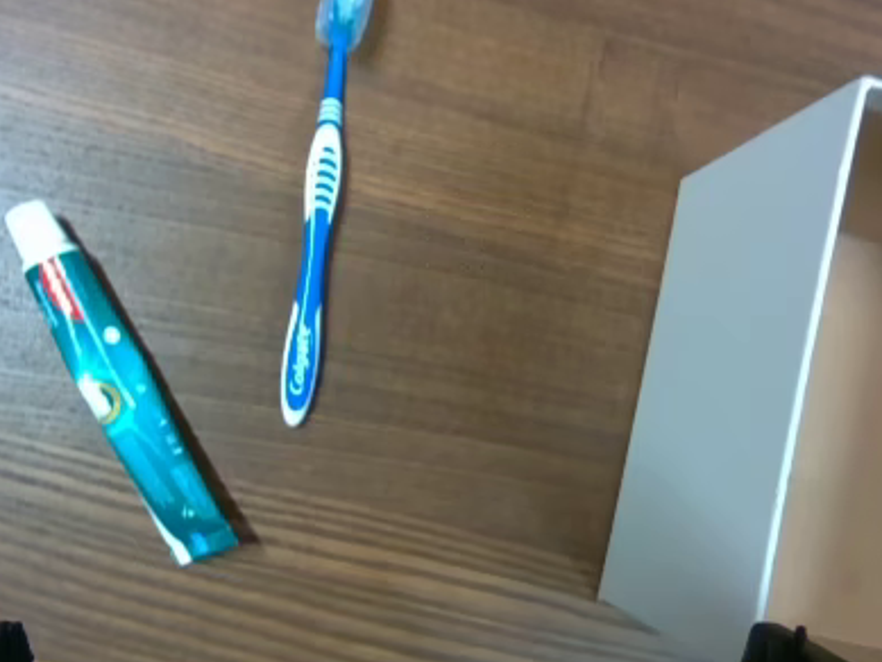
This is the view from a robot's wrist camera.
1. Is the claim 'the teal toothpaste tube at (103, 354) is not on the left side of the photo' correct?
no
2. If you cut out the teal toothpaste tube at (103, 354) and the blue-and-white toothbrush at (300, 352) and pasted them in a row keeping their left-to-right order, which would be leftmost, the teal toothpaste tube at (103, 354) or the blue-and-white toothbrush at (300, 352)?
the teal toothpaste tube
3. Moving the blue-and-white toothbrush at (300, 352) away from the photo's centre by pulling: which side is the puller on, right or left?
left
